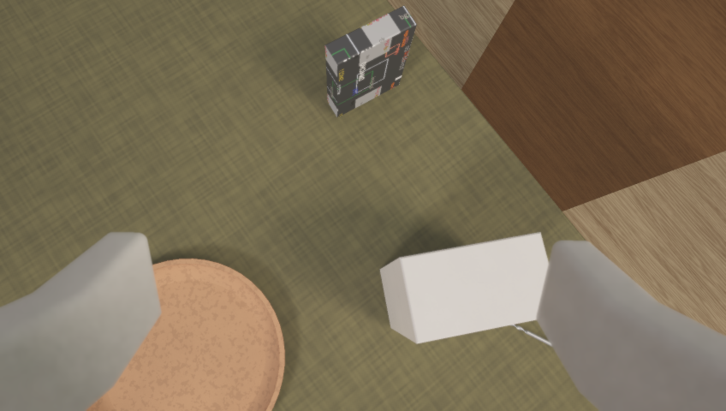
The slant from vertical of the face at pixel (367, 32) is 90°.
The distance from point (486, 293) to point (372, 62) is 18cm.
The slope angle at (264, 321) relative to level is 26°.
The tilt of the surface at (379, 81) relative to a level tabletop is 90°.
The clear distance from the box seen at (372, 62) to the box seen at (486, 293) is 13cm.
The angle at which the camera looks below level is 78°.
